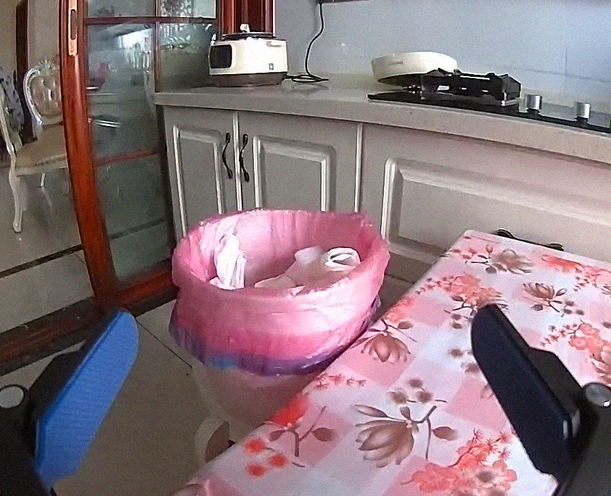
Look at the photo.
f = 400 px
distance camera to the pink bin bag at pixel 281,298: 0.375 metres.
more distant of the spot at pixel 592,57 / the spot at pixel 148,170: The spot at pixel 148,170.
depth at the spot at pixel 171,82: 1.430 metres.
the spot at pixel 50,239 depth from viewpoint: 2.060 metres.
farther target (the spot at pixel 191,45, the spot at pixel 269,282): The spot at pixel 191,45.
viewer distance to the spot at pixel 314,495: 0.264 metres.
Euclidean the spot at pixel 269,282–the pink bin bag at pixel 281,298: 0.156 metres.
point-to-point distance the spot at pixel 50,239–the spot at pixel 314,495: 2.352 metres.
